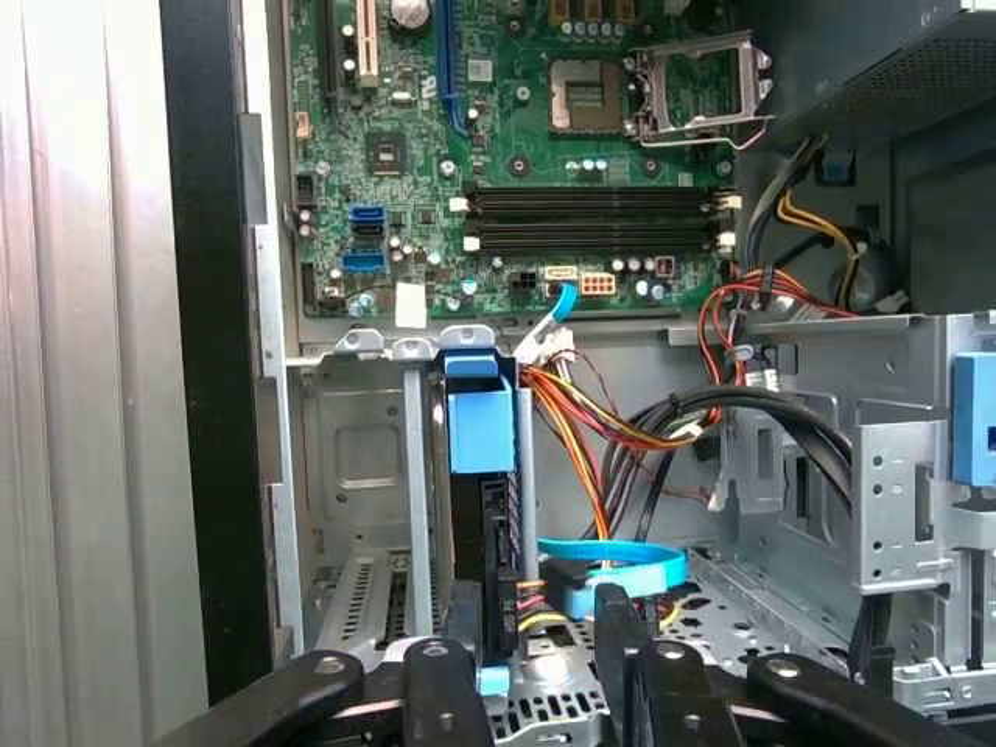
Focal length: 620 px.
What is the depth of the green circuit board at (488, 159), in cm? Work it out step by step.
True size ~ 24.6 cm
Edge pixels: (296, 159), (732, 159)
Size in the image = 732 - 296 = 436 px
Distance from the camera = focal length * true size / size in the image = 620 * 24.6 / 436 = 35.0 cm
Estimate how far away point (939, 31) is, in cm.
22.9
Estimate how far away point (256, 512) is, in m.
0.178
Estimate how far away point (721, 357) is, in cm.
36.9
